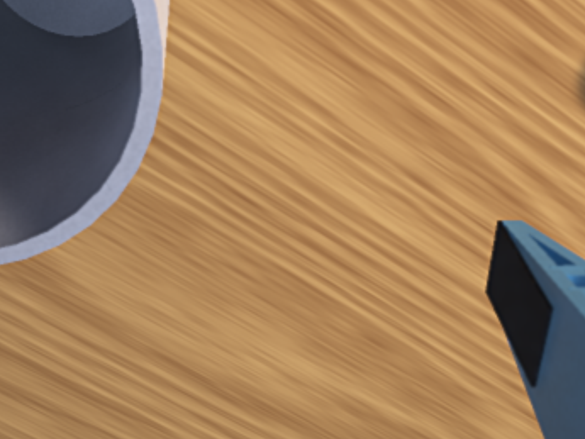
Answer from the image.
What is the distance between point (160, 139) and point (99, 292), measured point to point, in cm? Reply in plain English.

Measured point to point, point (160, 139) and point (99, 292) are 6.0 centimetres apart.

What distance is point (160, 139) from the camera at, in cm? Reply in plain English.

From the lens, point (160, 139) is about 21.0 centimetres away.

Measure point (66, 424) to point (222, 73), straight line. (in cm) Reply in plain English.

The 3D distance between point (66, 424) and point (222, 73) comes to 14.7 centimetres.

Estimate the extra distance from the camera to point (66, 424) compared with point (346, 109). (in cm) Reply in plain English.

The extra depth of point (66, 424) over point (346, 109) is 6.0 centimetres.

